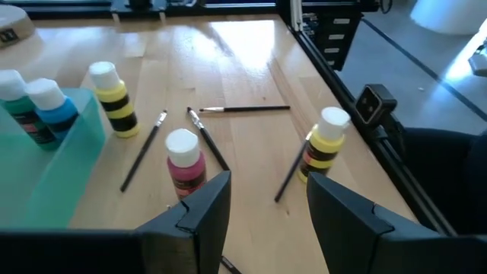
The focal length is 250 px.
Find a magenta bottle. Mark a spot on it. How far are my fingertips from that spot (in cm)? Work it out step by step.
Where the fingertips would meet: pixel (268, 182), depth ~ 11.0 cm
Magenta bottle: pixel (186, 164), depth ~ 20.9 cm
Forward = object depth - fingertip depth = 20.9 - 11.0 = 9.9 cm
Right of the fingertips ~ -6.0 cm
Down from the fingertips ~ 0.2 cm
Straight-line distance = sqrt(forward**2 + right**2 + down**2) = sqrt(9.9**2 + (-6.0)**2 + 0.2**2) = 11.6 cm
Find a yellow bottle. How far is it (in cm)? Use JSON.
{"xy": [110, 90], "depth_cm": 28.2}
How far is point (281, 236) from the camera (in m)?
0.26
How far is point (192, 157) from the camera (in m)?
0.21
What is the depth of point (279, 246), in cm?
24.7
